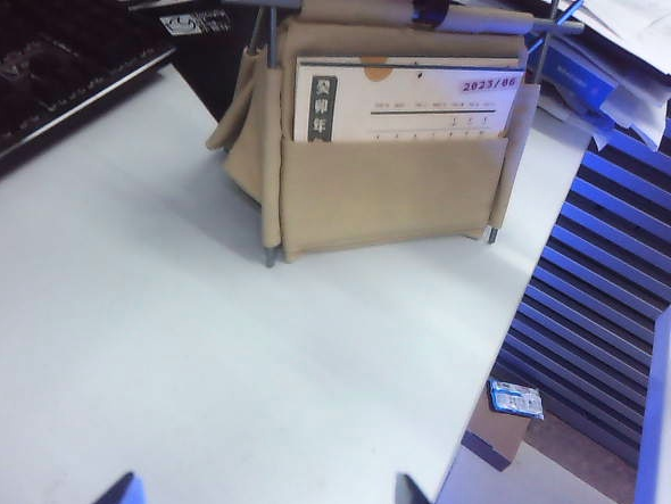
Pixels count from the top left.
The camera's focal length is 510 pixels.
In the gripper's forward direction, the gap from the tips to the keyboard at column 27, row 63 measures 0.323m.
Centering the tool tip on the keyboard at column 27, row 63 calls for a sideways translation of 0.197m left.
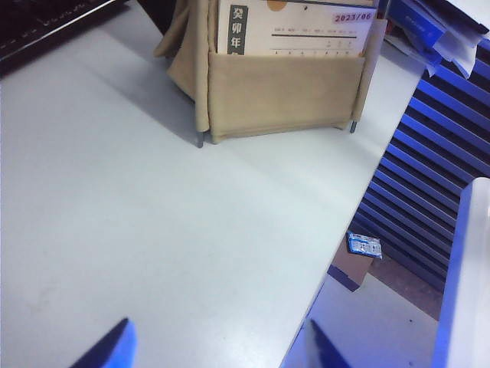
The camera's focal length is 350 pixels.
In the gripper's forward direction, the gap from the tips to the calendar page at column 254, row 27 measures 0.256m.
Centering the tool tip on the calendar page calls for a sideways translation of 0.009m right.
